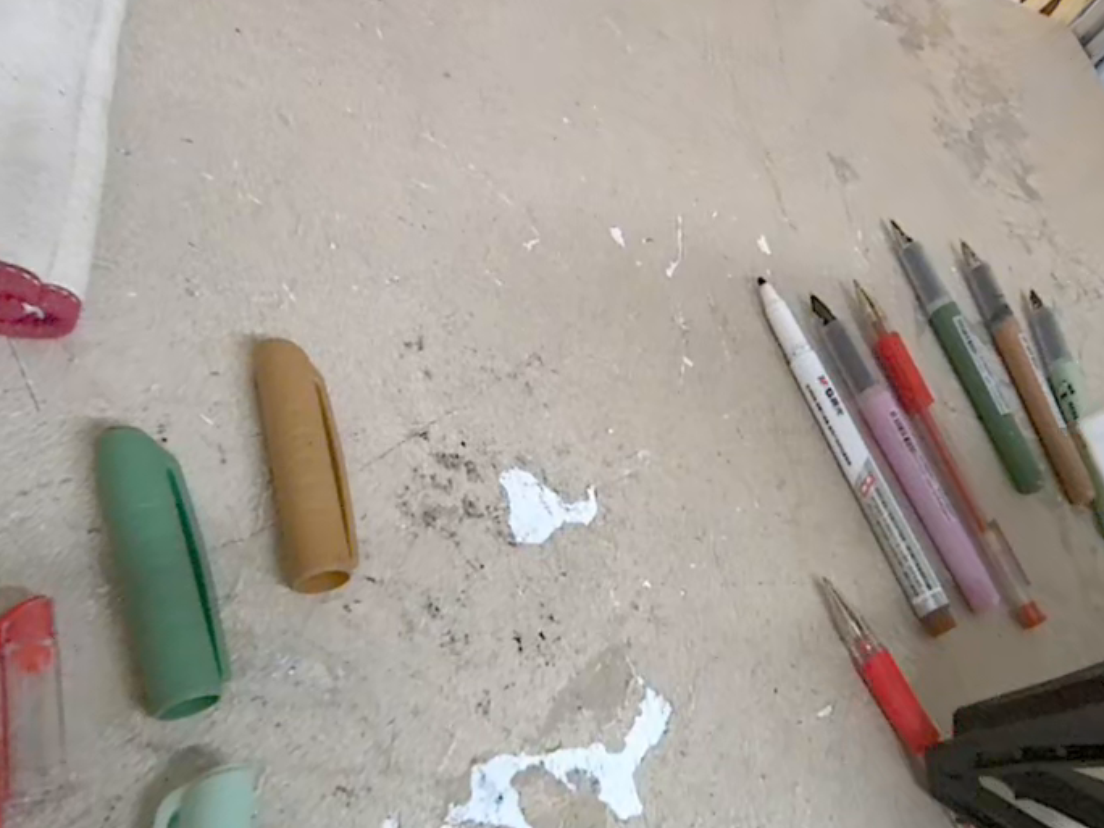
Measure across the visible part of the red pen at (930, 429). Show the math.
True size ~ 13.6 cm
Endpoints: (855, 282), (1032, 627)
Size in pixels = sqrt((1032 - 855)**2 + (627 - 282)**2) = 388 px
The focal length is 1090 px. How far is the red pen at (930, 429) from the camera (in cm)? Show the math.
Distance from the camera = focal length * true size / size in pixels = 1090 * 13.6 / 388 = 38.2 cm
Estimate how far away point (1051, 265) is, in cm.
54.7
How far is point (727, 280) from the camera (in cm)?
38.7
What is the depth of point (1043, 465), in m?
0.451
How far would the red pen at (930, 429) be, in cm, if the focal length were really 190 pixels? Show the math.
Distance from the camera = focal length * true size / size in pixels = 190 * 13.6 / 388 = 6.7 cm
